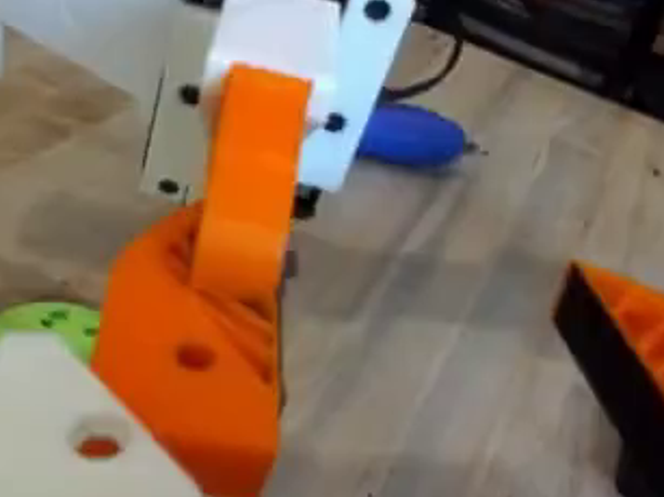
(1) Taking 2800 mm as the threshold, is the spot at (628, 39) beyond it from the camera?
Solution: No
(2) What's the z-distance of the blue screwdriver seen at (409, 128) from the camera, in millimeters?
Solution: 610 mm from the camera.
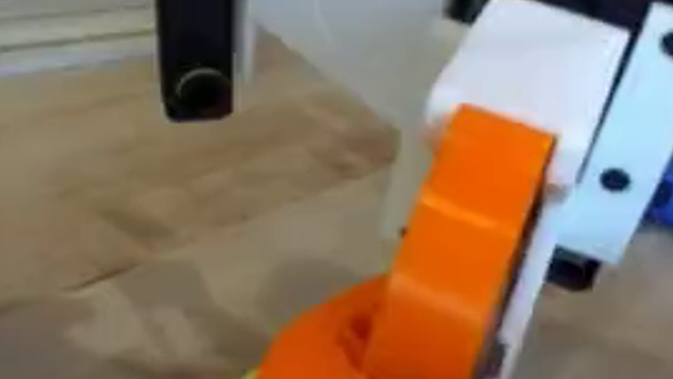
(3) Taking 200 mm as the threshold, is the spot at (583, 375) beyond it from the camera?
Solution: Yes
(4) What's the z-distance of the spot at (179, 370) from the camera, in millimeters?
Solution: 386 mm from the camera.
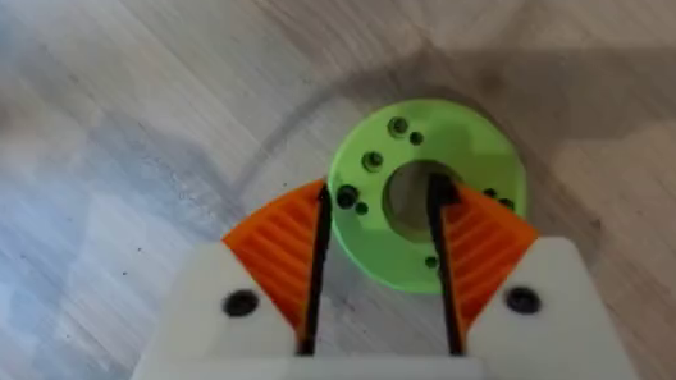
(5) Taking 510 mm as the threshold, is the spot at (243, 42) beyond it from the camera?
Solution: No
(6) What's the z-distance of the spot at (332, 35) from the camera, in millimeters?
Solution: 219 mm from the camera.
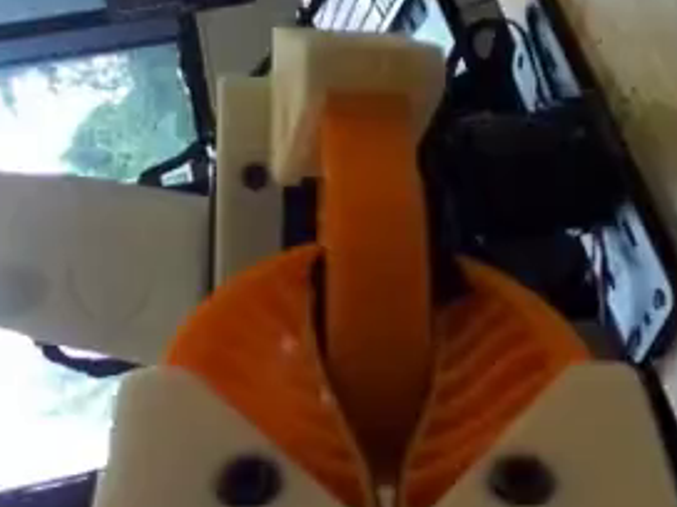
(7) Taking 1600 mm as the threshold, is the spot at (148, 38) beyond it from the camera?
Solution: Yes
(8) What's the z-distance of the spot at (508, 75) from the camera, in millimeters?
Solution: 604 mm from the camera.
